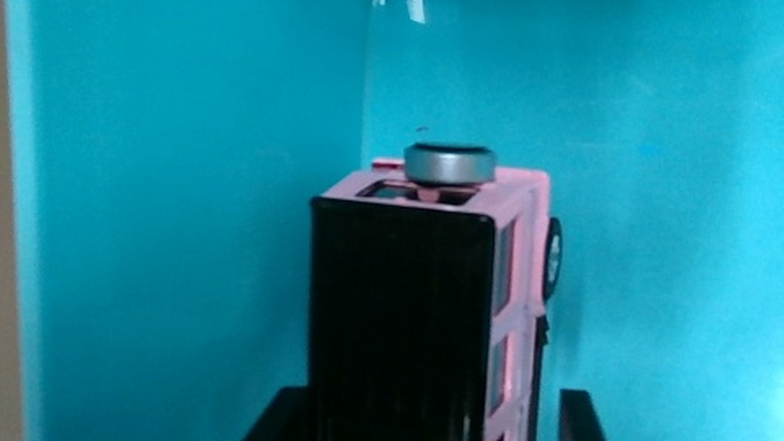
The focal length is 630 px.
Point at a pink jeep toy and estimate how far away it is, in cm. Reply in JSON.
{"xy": [436, 248], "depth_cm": 11.7}
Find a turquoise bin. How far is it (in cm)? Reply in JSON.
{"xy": [711, 8], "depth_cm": 16.6}
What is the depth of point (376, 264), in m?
0.12
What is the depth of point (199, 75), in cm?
13.1
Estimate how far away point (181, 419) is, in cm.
13.4
